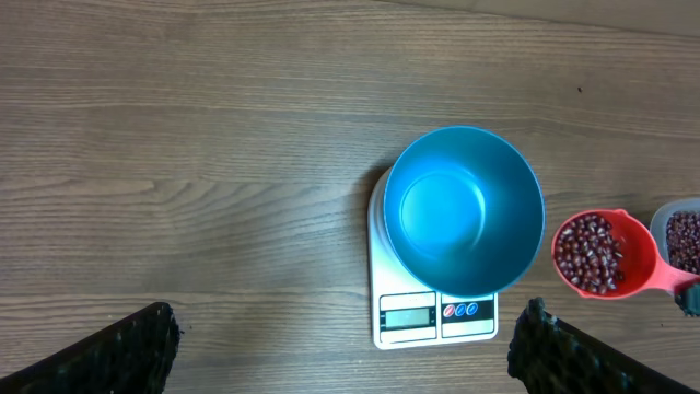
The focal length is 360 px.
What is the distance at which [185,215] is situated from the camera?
1.294 ft

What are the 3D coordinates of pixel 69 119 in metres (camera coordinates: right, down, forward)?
(-0.310, -0.086, 0.387)

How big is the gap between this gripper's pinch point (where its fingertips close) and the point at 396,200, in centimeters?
30.1

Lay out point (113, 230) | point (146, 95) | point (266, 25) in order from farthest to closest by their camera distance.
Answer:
point (266, 25), point (146, 95), point (113, 230)

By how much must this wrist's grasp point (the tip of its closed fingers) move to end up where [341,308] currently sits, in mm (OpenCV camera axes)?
(-10, 93, 315)

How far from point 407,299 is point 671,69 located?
548 millimetres

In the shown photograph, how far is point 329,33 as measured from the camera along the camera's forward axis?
0.45 m

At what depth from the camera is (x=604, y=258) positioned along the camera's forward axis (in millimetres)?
335

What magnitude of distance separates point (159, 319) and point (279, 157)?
1.129ft

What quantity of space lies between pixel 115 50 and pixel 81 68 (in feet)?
0.13

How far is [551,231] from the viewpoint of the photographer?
469mm

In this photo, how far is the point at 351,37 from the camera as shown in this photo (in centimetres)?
45.8

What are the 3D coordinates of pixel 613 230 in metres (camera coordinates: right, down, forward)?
(0.251, 0.031, 0.337)

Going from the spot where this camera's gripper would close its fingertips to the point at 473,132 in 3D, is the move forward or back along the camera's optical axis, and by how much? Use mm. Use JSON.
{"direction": "forward", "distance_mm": 259}

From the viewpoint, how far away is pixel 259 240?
15.91 inches

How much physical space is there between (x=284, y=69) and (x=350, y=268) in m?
0.26

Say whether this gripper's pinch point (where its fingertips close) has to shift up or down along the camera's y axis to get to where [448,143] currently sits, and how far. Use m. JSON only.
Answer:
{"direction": "up", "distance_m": 0.090}

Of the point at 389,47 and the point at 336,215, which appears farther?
the point at 389,47

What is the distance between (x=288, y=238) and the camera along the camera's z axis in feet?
1.35

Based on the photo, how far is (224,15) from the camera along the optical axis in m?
0.43

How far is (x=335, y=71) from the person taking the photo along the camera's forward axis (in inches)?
17.62

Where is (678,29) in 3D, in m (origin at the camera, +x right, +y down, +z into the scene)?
(0.507, -0.261, 0.547)

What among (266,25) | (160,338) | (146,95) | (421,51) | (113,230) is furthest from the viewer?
(421,51)

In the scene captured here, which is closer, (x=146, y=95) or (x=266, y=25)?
(x=146, y=95)

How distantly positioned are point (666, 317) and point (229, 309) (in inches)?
22.62

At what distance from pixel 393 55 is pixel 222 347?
0.41 meters

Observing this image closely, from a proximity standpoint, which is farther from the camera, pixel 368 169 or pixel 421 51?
pixel 421 51
